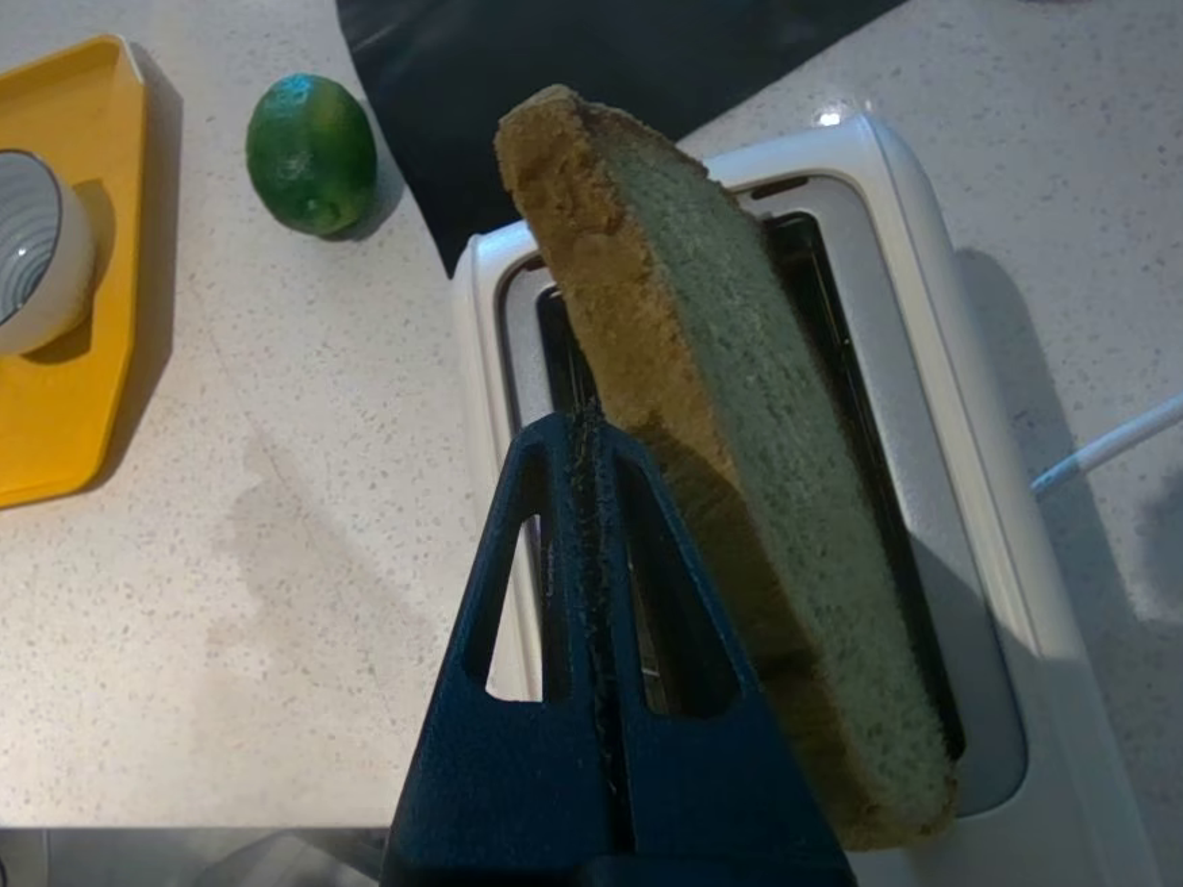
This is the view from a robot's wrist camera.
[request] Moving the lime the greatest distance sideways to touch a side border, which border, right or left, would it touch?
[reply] right
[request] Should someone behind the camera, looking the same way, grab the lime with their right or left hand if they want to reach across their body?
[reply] right
